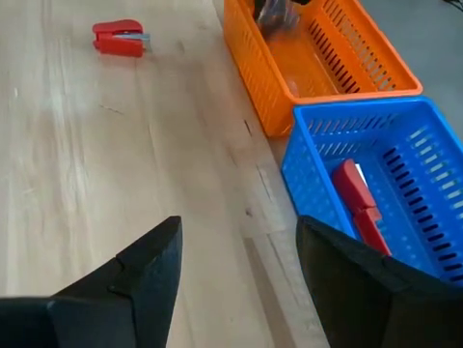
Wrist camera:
**Question:** Gripper-to-blue basket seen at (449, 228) alignment offset, please.
**Answer:** 14.9 cm right, 5.2 cm down

**Question:** distance camera the blue basket
**Answer:** 21.0 cm

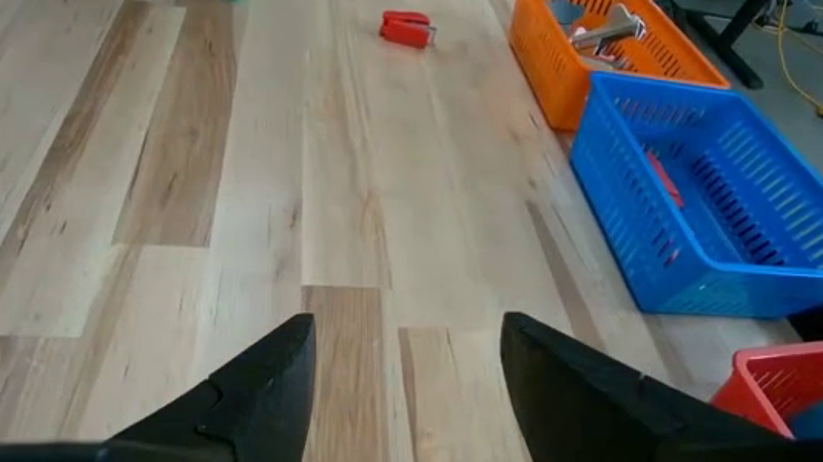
**Question:** Gripper-to-red basket seen at (785, 378) alignment offset, please.
**Answer:** 15.6 cm right, 6.3 cm down

**Question:** distance camera the red basket seen at (785, 378)
**Answer:** 19.8 cm

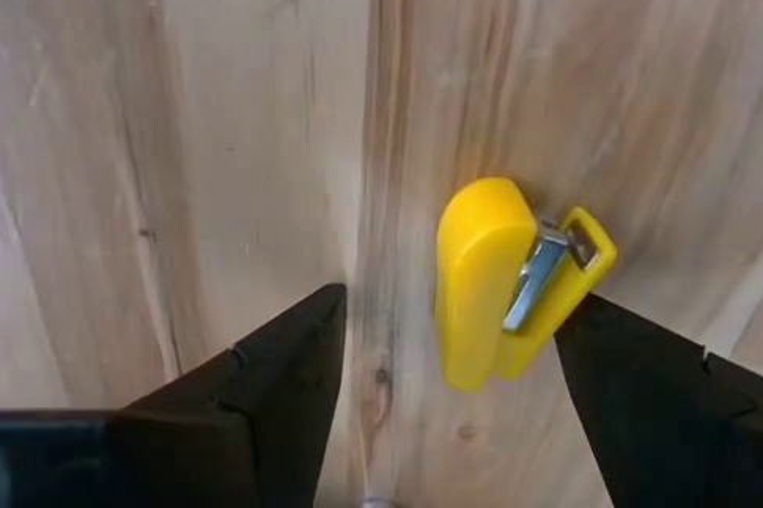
**Question:** Gripper-to-small yellow stapler alignment offset, please.
**Answer:** 1.0 cm right, 2.0 cm up

**Question:** distance camera the small yellow stapler
**Answer:** 8.6 cm

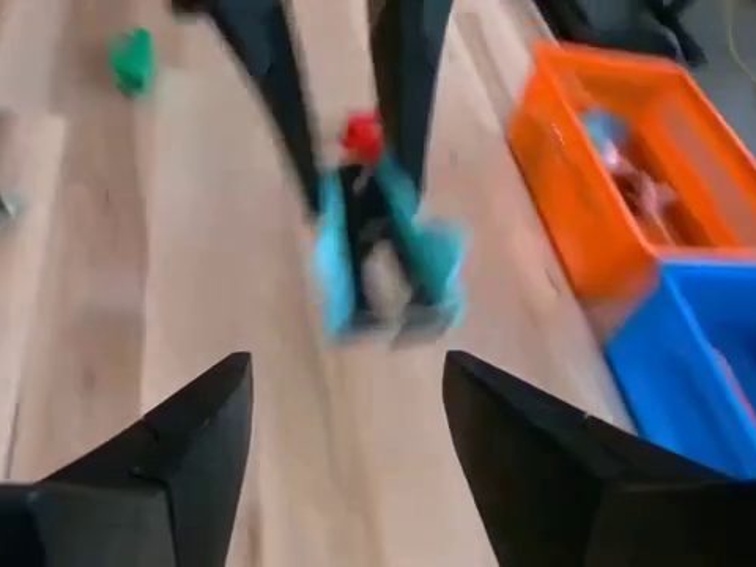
**Question:** distance camera the orange basket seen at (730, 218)
**Answer:** 28.6 cm

